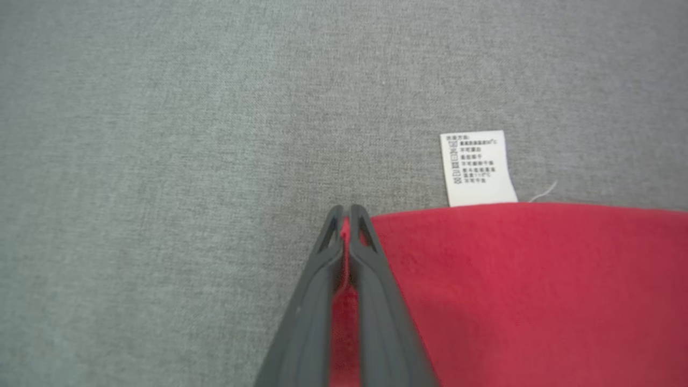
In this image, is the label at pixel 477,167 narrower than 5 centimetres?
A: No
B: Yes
B
